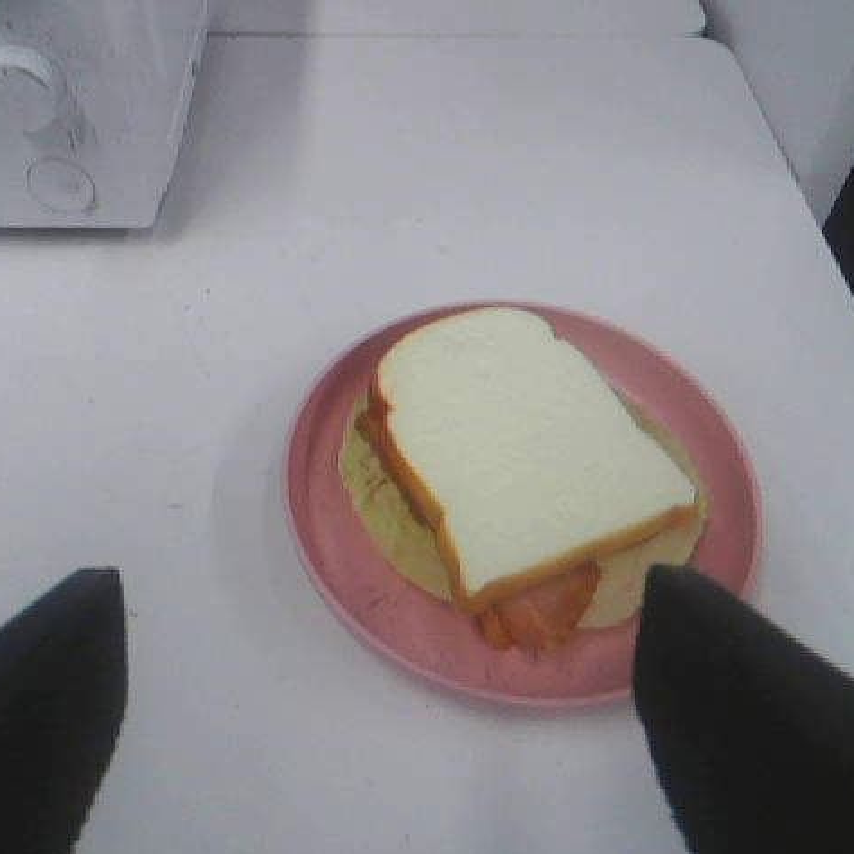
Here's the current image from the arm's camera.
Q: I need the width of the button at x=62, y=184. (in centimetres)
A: about 4 cm
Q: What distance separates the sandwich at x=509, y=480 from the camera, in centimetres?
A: about 36 cm
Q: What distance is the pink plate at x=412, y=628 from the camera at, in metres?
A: about 0.37 m
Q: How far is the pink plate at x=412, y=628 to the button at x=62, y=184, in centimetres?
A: about 31 cm
